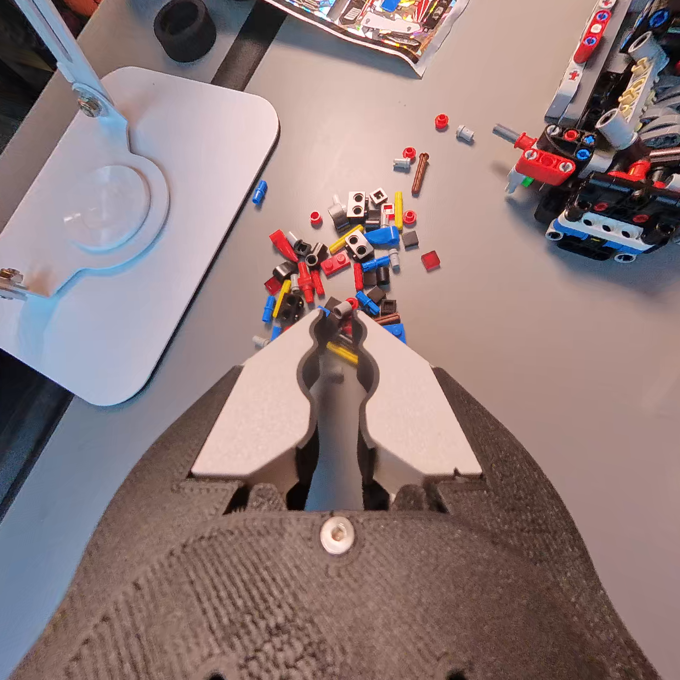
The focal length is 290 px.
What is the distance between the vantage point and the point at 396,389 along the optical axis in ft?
0.285

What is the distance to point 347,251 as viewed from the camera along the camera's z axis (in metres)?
0.169

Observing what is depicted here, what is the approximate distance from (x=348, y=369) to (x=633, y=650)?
0.124 meters

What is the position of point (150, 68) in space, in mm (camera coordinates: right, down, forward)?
(-148, -212, 223)

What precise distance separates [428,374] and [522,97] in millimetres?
191

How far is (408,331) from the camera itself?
0.510ft

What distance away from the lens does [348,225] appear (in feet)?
0.550

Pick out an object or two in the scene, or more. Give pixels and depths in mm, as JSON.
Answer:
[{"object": "small grey pin", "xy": [342, 310], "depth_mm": 154}, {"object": "part-built lego car", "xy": [607, 165], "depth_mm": 127}, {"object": "black tyre", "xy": [184, 29], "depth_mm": 221}]

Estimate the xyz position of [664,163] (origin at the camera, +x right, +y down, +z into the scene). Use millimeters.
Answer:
(140, -76, 123)

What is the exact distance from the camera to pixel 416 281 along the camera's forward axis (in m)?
0.160

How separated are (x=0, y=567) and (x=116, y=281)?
0.178 metres

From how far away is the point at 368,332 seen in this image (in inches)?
4.47

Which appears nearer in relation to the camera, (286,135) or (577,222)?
(577,222)

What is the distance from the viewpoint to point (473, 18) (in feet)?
0.605

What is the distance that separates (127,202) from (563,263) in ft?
0.866

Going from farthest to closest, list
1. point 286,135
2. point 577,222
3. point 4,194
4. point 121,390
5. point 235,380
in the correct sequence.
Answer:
point 4,194, point 286,135, point 121,390, point 577,222, point 235,380

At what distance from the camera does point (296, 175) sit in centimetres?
18.5
